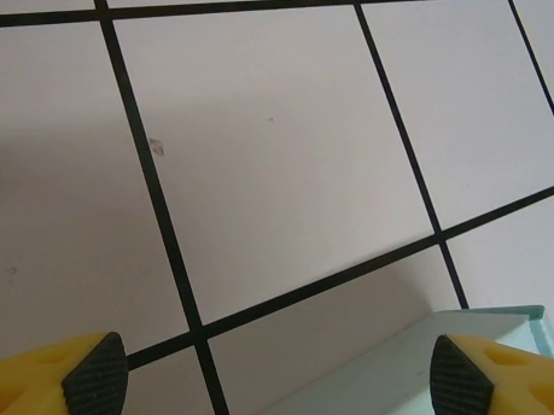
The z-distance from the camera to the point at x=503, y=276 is 19.4 cm.
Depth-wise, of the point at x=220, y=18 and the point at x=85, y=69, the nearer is the point at x=85, y=69.
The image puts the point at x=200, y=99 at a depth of 15.1 cm.
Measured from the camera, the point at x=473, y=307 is 18.4 cm away.
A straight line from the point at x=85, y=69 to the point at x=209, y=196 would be 5.2 cm long.
